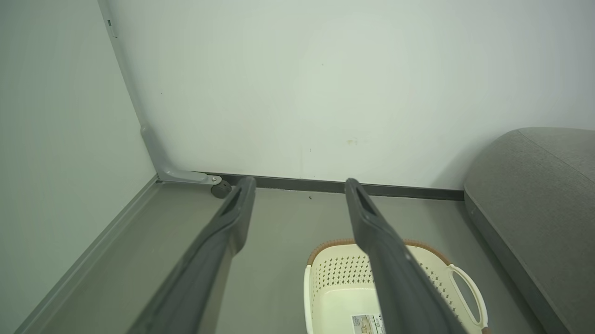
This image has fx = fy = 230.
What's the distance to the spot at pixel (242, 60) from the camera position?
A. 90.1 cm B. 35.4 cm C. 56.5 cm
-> C
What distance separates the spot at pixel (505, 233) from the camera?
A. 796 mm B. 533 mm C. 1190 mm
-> B
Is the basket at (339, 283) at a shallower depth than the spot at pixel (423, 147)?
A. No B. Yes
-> B
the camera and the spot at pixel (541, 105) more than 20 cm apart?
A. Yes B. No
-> A
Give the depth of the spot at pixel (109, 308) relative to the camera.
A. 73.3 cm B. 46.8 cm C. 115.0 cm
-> B
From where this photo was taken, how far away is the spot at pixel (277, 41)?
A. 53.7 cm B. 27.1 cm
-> A
